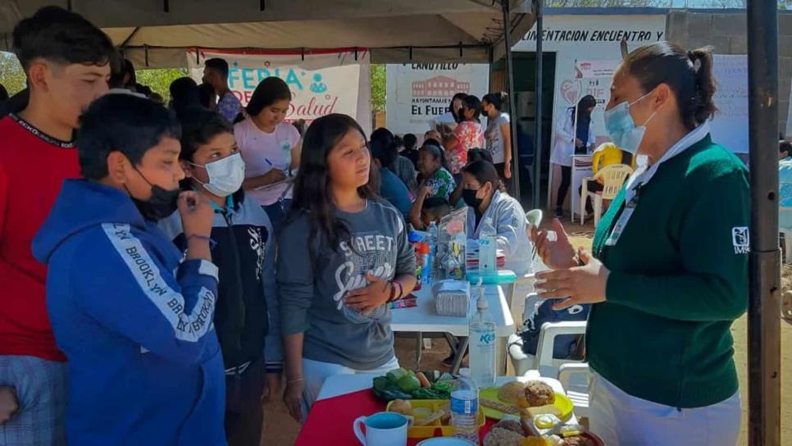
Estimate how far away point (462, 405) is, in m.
1.550
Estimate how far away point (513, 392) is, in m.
1.873
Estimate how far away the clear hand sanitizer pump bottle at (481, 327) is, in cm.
212.5
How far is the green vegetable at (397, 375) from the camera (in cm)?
189.0
